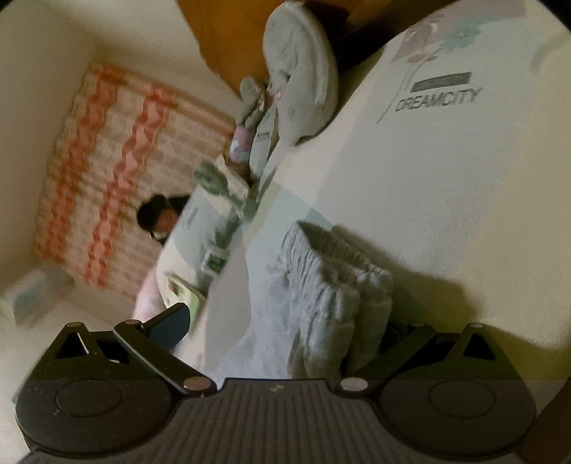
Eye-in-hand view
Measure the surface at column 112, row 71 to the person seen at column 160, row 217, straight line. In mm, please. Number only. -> 2033
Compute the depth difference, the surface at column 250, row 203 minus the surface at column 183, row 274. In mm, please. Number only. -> -225
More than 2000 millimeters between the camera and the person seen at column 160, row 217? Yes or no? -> no
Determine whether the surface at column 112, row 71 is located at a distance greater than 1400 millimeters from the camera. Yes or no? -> yes
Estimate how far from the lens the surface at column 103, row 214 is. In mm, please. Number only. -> 2381
